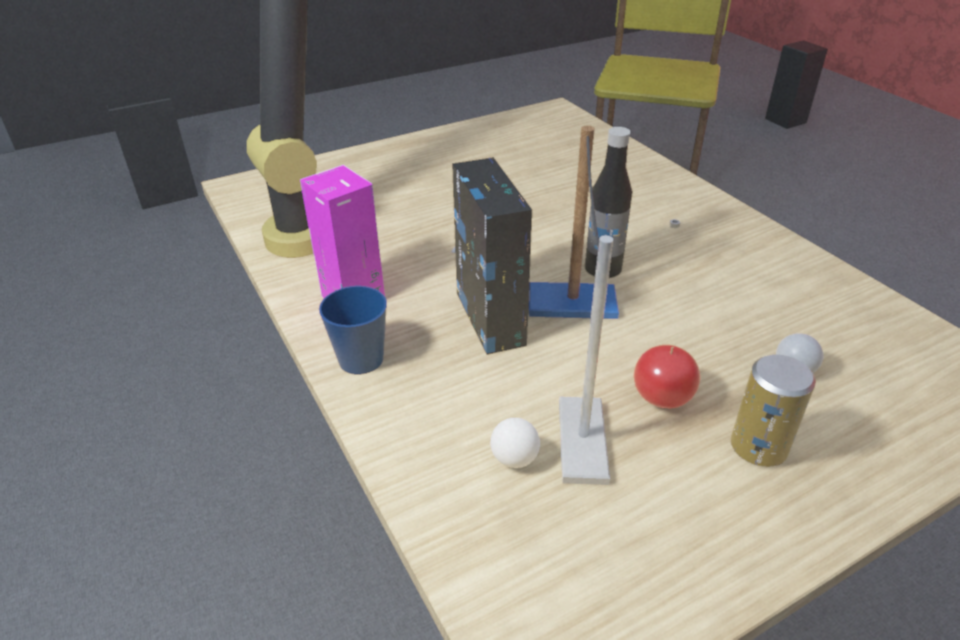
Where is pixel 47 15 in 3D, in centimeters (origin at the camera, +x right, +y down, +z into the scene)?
(-187.8, -132.2, 313.1)

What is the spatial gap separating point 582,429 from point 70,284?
2290 millimetres

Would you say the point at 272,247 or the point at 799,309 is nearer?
the point at 799,309

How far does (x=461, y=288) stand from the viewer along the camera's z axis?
106.1 cm

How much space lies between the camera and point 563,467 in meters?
0.818

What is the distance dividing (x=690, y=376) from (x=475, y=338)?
30.4cm

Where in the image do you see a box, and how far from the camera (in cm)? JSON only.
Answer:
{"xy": [492, 253], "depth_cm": 88.9}

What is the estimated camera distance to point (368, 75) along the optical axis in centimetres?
396.8

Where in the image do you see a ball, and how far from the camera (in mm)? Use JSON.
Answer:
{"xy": [802, 350], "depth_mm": 916}

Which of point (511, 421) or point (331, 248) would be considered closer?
point (511, 421)

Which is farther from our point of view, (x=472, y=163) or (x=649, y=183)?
(x=649, y=183)

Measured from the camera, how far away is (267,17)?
0.991m

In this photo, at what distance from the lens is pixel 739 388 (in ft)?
3.070

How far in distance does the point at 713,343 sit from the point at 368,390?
48.0 cm

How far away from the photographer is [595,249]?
110.6cm

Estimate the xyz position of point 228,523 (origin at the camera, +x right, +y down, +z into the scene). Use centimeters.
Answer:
(-60.4, 48.9, 173.2)

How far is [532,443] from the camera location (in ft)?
2.647

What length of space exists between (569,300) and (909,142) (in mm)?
3044

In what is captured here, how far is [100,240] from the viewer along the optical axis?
273.6 cm
